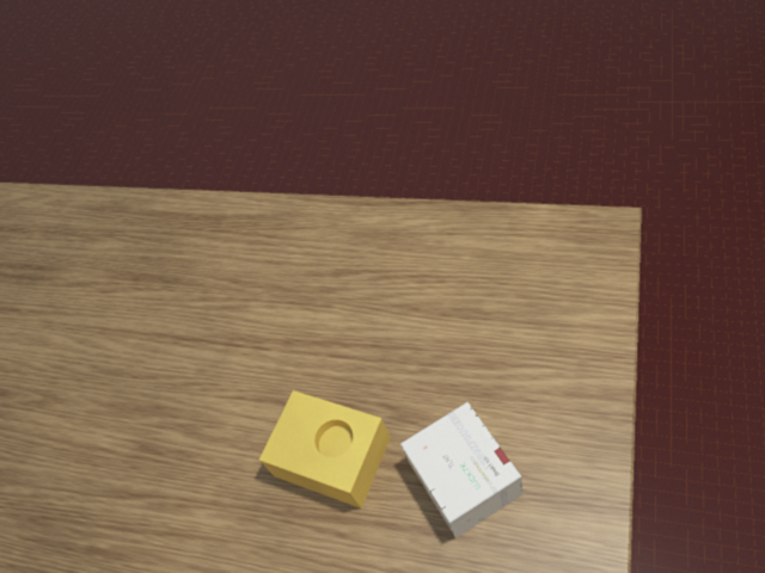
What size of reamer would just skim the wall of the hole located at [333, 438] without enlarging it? 3 cm
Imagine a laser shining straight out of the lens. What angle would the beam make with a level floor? 55°
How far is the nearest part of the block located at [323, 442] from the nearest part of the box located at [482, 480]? 2 cm
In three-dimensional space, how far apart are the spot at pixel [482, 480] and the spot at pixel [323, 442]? 12 cm
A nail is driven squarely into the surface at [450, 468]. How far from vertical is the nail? 0°
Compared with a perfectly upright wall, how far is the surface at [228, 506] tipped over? 90°
